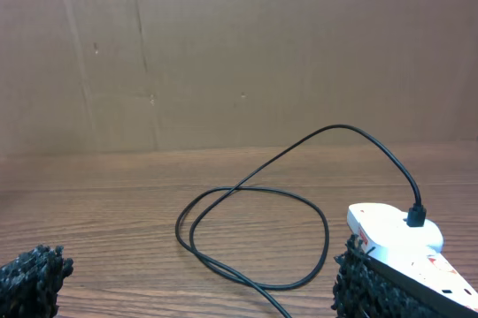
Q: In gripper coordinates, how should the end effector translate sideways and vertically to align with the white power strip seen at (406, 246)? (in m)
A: 0.191 meters right and 0.116 meters down
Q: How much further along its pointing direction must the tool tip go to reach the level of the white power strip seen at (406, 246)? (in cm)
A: 13.9 centimeters
